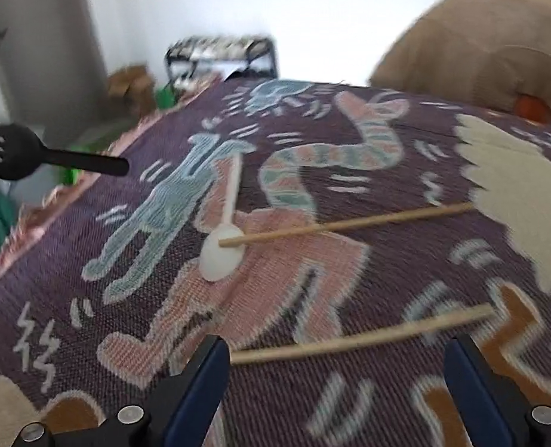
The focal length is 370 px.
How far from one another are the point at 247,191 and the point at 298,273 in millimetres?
108

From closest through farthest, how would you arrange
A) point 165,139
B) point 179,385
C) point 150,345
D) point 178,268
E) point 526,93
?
point 179,385 → point 150,345 → point 178,268 → point 165,139 → point 526,93

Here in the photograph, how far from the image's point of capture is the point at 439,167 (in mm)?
311

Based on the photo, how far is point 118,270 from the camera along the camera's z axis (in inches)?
10.75

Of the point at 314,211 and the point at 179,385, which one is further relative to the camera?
the point at 314,211

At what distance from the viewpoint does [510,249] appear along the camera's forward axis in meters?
0.225

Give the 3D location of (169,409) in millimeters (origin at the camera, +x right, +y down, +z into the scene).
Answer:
(-26, 43, 76)

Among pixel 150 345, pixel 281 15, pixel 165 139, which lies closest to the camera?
pixel 150 345

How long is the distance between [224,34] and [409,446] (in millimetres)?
2178

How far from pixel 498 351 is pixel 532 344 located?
0.024m

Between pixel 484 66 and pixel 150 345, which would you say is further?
pixel 484 66

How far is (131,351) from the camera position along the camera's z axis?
0.216 meters

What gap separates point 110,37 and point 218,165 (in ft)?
8.552

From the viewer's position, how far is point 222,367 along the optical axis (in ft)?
0.343

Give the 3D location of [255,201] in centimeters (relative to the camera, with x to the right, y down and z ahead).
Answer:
(-1.7, -1.9, 30.6)

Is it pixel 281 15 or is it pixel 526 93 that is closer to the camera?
pixel 526 93

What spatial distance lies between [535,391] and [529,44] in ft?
1.834

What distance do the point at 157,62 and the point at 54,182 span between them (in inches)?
51.36

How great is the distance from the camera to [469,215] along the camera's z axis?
257 mm

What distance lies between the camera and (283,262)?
0.251 metres

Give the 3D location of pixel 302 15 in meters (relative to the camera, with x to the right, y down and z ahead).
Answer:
(0.096, -1.041, 1.624)

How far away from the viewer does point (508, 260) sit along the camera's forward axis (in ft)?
0.714

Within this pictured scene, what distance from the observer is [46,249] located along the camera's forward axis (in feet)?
1.027
